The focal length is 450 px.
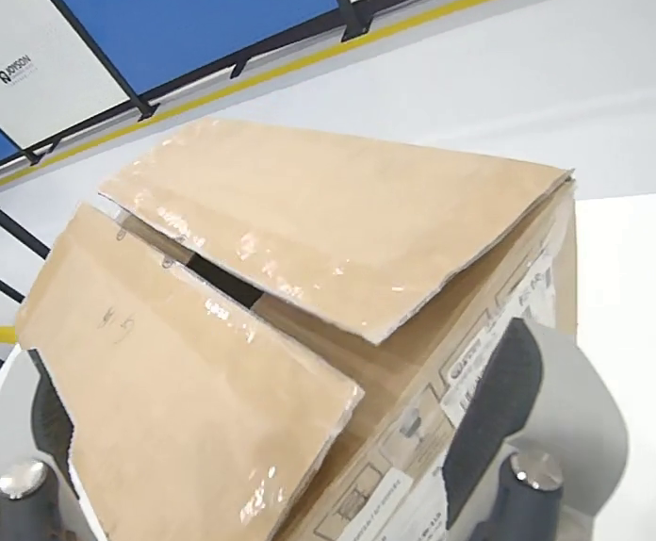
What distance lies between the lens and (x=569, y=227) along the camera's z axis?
0.216 m

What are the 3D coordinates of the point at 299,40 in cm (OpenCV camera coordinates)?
(-16.9, -122.7, 254.2)

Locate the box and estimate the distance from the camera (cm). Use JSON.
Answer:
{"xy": [207, 373], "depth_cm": 19.6}

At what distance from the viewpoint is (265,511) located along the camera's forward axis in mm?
149

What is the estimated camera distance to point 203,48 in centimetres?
255.7

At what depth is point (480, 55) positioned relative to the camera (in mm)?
1758

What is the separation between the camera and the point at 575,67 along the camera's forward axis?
1.506 meters

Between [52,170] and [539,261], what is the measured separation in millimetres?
3639

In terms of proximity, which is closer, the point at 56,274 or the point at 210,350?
the point at 210,350

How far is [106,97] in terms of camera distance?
9.558 ft

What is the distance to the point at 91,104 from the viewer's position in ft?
9.782

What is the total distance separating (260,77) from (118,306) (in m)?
2.504

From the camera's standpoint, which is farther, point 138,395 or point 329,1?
point 329,1

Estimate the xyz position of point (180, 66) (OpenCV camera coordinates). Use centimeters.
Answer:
(-88.2, -117.8, 267.9)

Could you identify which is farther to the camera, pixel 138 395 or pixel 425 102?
pixel 425 102

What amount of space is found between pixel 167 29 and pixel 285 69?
707mm

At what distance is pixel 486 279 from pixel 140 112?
3319 mm

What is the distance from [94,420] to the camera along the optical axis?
0.724 ft
